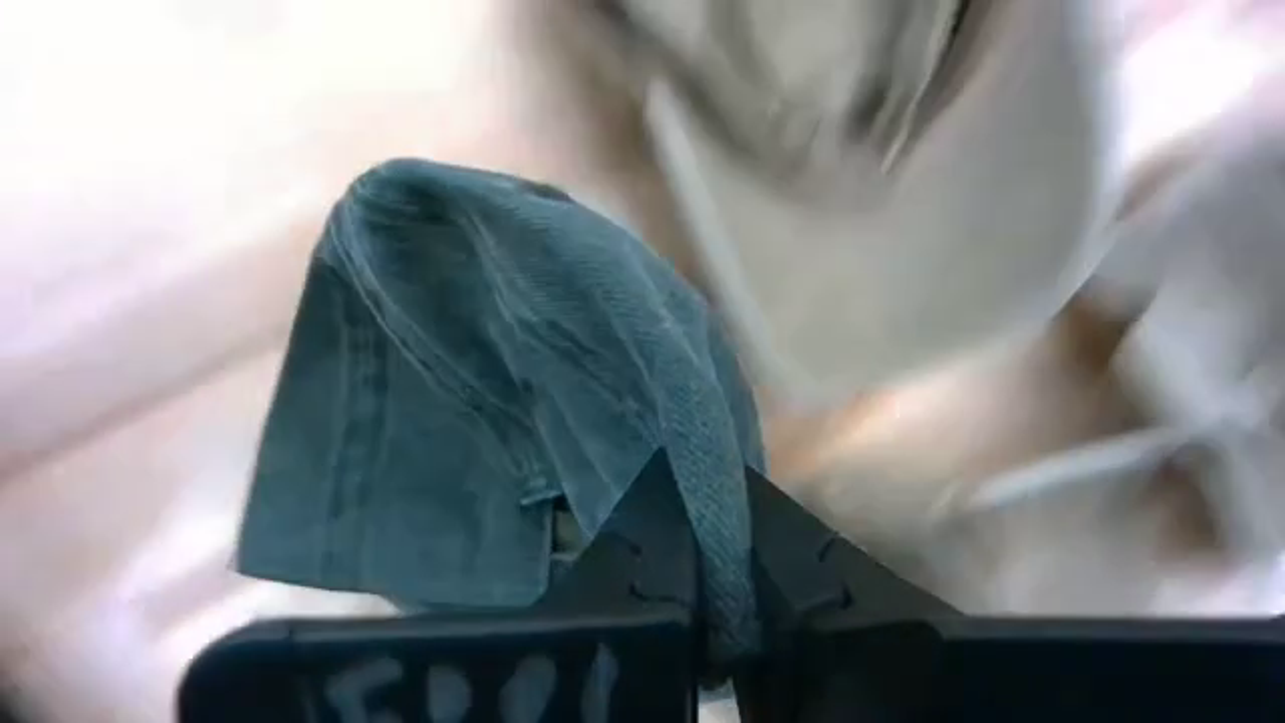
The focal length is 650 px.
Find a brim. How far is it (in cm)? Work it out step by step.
Location: (872, 284)
Edges: (698, 250), (1108, 158)
Size in the image = sqrt((1108 - 698)^2 + (250 - 158)^2) = 420 px
Physical size: about 16.0 cm
Distance = focal length * physical size / size in the image = 650 * 16.0 / 420 = 24.8 cm
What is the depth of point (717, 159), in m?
0.251
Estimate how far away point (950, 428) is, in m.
0.293
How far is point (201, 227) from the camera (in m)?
0.210
